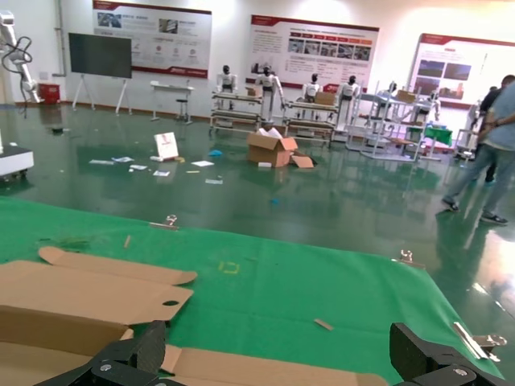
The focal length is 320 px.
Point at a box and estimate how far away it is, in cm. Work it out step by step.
Location: (265, 149)
Edges: (248, 148), (290, 153)
Apparent span = √((290 - 248)² + (153 - 148)²) = 42 px
Physical span ≈ 59.1 cm
Distance from the camera = focal length × physical span / apparent span = 320 × 59.1 / 42 = 450.3 cm
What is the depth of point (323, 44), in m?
5.544
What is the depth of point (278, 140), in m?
4.143
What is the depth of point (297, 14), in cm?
544.5
